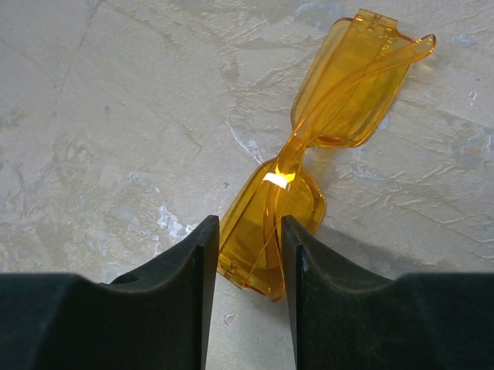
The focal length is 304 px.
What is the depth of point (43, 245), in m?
0.210
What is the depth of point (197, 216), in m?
0.176
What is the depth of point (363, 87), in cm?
15.1
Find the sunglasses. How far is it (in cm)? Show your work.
Pixel: (287, 173)
Edge pixels: (233, 283), (394, 19)
Span in the image = √((394 - 233)² + (283 - 19)²) = 309 px
Actual span ≈ 15.7 cm
Distance = focal length · actual span / span in the image = 304 · 15.7 / 309 = 15.4 cm
